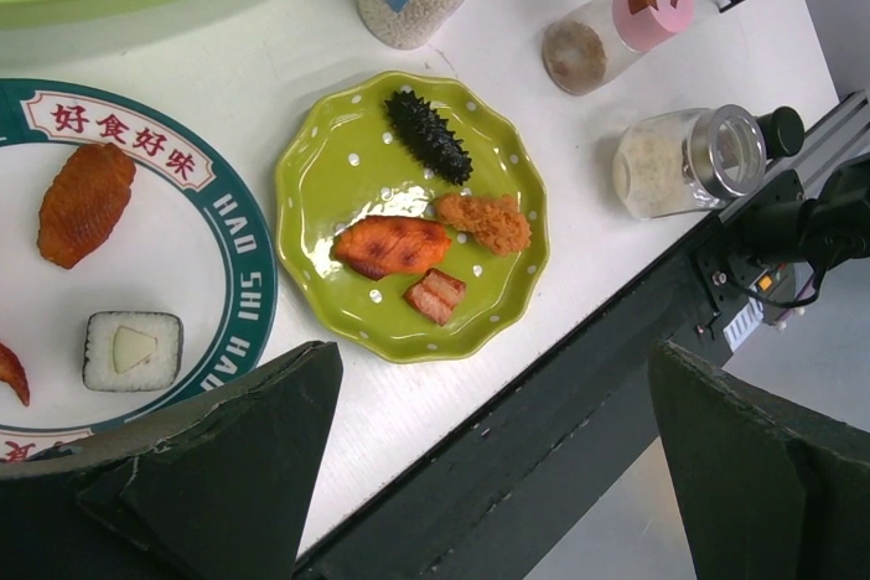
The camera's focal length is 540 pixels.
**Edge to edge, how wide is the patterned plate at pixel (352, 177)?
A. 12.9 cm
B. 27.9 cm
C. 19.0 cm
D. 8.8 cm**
C

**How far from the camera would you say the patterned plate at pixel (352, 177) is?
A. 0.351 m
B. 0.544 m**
A

